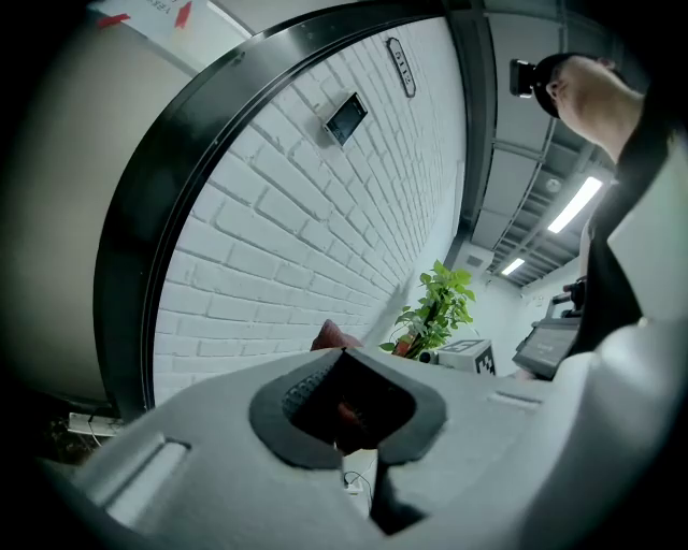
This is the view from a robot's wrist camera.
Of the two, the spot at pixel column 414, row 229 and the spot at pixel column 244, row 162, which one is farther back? The spot at pixel column 414, row 229 is the farther one.
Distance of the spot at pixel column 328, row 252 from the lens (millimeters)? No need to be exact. 500mm from the camera.
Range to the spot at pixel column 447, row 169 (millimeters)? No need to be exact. I'd estimate 1161mm.
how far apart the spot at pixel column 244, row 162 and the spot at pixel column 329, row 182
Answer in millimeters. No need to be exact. I'd say 215mm.
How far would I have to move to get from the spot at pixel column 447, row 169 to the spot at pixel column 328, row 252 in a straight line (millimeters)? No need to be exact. Estimated: 1462mm.
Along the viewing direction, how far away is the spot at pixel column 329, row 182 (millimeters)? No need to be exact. Roughly 391mm from the viewpoint.
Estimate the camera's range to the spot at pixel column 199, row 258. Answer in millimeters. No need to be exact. Roughly 241mm from the viewpoint.
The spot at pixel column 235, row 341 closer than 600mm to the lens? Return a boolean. True
